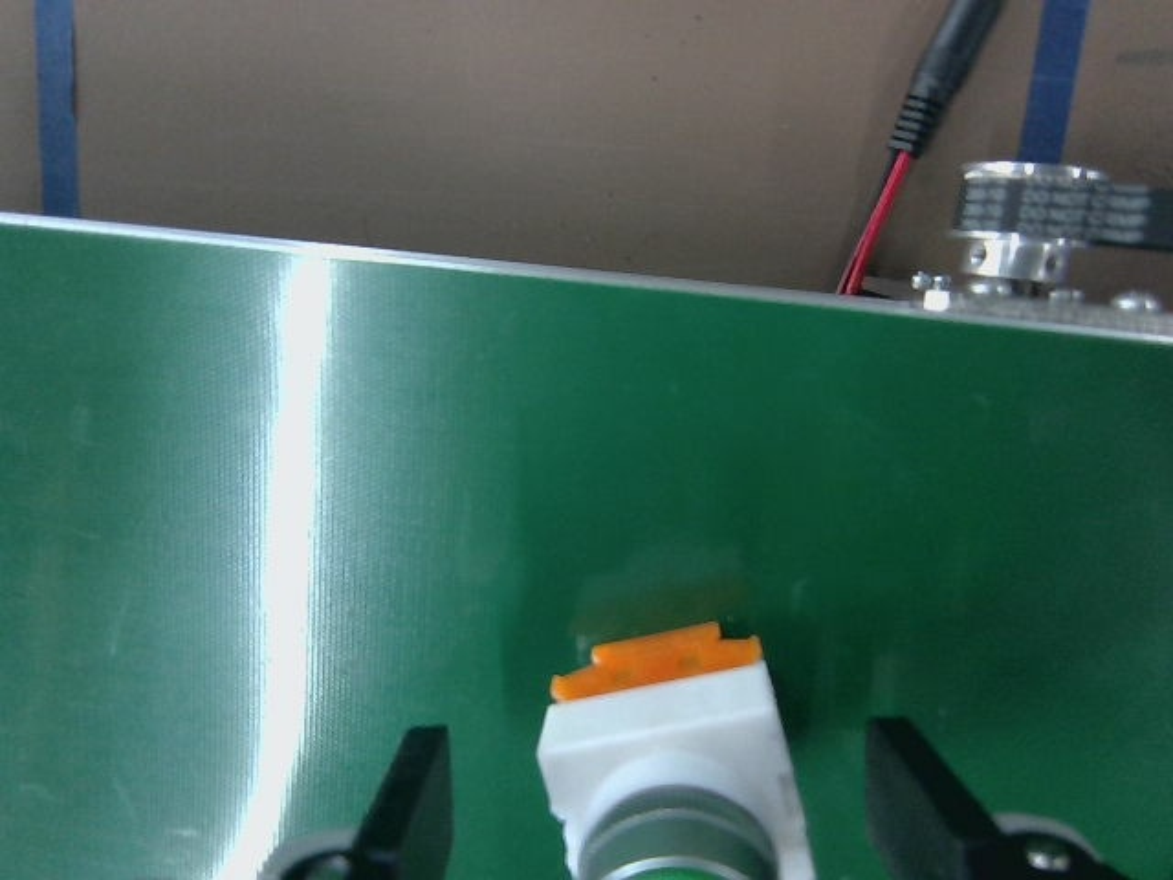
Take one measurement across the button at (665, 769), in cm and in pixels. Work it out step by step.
Physical size ≈ 4.1 cm
Edges: (547, 793), (786, 746)
Size in the image = √((786 − 547)² + (793 − 746)²) = 244 px
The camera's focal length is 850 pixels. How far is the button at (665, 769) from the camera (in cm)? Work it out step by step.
Depth = focal length × physical size ÷ size in the image = 850 × 4.1 ÷ 244 = 14.3 cm
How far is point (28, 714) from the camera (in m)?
0.18
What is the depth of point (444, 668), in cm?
16.8
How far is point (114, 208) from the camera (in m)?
0.22
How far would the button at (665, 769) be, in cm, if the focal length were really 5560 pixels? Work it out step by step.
Depth = focal length × physical size ÷ size in the image = 5560 × 4.1 ÷ 244 = 93.4 cm
